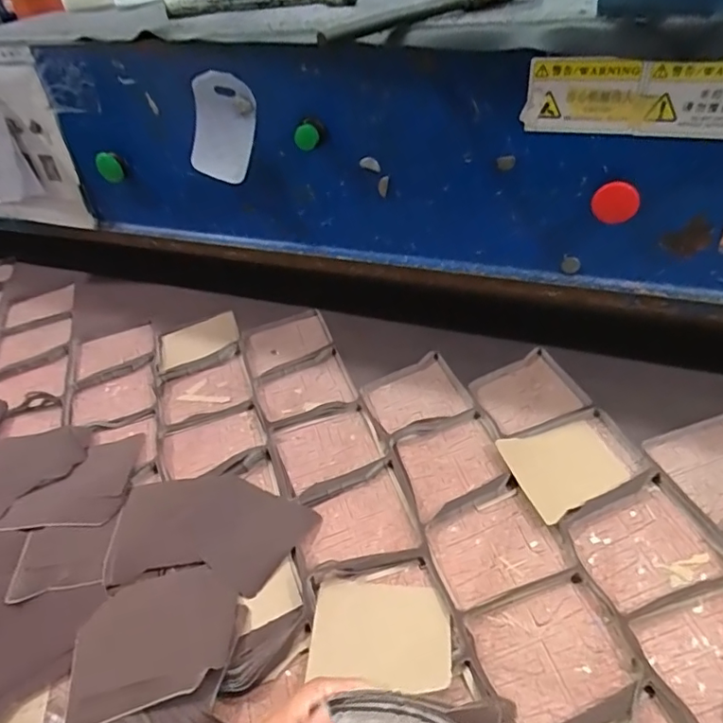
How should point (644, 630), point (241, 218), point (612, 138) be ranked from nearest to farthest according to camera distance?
point (644, 630), point (612, 138), point (241, 218)

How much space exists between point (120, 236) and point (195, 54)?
30.6 centimetres

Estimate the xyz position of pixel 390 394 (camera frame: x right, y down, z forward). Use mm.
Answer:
(34, 38, 628)

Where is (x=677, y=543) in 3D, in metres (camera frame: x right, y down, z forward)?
(0.273, 0.158, 0.464)

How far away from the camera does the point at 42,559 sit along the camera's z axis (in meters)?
0.49

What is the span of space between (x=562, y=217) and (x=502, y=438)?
0.23m

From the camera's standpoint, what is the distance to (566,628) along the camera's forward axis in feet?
1.39

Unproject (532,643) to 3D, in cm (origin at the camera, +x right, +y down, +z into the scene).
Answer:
(13.3, 22.0, 41.7)

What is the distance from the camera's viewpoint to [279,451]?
0.59 m

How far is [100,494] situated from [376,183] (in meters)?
0.44

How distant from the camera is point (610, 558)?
459 mm

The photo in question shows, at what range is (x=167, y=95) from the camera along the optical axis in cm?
60.0

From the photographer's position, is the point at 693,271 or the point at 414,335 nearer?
the point at 693,271

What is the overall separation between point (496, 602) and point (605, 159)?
0.40 metres

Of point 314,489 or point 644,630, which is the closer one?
point 644,630

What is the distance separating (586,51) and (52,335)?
74.8cm

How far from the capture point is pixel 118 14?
35.94 inches

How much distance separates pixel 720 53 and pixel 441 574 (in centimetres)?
47.0

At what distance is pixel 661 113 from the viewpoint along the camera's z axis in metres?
0.45

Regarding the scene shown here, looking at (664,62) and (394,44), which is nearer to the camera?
(664,62)

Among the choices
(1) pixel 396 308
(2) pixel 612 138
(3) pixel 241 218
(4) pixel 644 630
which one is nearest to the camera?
(4) pixel 644 630

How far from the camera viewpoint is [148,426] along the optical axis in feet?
2.06

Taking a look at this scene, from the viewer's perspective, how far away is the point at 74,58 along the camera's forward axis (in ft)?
1.98
